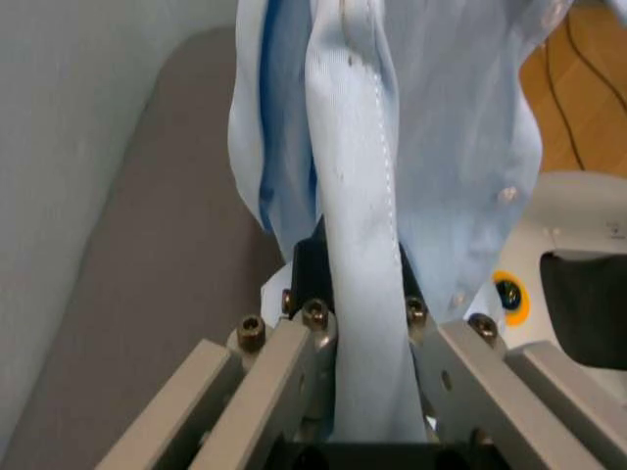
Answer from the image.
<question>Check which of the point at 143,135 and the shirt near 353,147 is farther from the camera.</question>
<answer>the point at 143,135</answer>
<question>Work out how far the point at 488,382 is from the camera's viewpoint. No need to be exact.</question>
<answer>7 centimeters</answer>
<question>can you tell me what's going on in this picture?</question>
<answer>a robot gripper is holding a light blue buttoned garment next to a brownish gray surface, with a white object and a bit of wooden floor on the right.</answer>
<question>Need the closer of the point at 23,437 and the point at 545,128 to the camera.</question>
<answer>the point at 23,437</answer>
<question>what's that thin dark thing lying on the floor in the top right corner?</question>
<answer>it looks like a black cable.</answer>
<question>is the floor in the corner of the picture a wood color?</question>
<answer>yes, it's orangey brown wood</answer>
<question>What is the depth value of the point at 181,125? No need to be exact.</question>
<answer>58 centimeters</answer>
